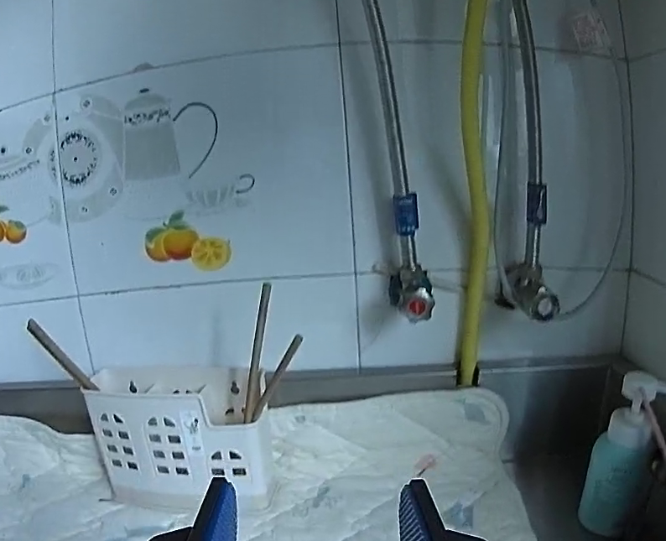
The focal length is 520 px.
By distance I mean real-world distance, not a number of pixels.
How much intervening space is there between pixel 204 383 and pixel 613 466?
0.423 metres

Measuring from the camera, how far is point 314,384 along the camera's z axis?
1.865 ft

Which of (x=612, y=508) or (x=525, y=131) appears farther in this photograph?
(x=525, y=131)

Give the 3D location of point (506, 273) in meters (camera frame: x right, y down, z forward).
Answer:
(0.188, -0.002, 0.543)

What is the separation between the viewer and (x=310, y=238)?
0.555 meters

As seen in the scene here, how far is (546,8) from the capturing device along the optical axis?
0.496 metres

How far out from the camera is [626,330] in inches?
22.00

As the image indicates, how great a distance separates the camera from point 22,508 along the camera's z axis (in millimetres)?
482

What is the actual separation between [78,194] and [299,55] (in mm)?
292

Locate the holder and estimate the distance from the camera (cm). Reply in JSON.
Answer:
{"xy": [180, 443], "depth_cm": 47.6}

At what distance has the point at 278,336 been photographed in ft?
1.892

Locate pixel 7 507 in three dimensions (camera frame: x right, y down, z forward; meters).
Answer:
(-0.393, 0.268, 0.480)

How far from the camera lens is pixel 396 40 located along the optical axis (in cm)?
51.2

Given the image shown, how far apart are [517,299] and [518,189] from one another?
11.9cm

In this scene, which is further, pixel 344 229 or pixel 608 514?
pixel 344 229

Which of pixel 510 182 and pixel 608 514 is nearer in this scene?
pixel 608 514

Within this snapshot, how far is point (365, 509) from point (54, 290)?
44.7cm

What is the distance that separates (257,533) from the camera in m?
0.455
